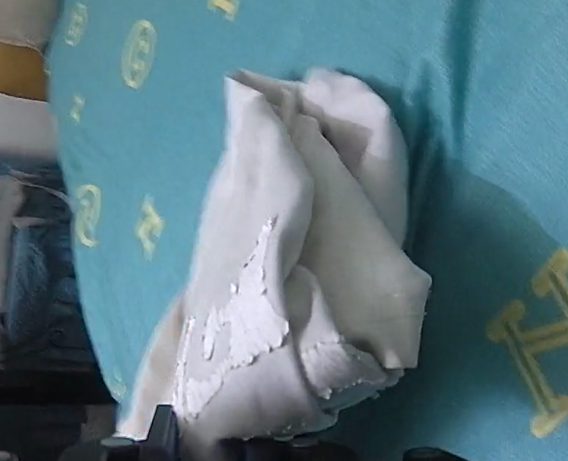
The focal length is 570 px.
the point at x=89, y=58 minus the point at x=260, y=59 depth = 15 inches
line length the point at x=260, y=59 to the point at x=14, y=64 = 36 inches
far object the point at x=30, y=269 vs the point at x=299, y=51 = The point at x=30, y=269
